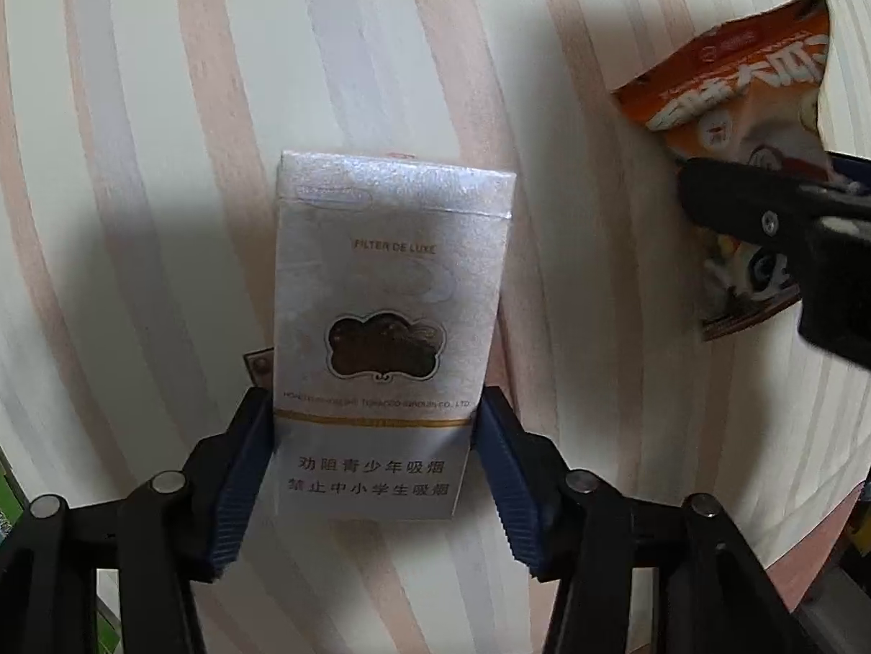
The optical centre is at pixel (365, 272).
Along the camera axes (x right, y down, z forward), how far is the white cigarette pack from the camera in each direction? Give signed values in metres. (0.003, 0.010, 0.103)
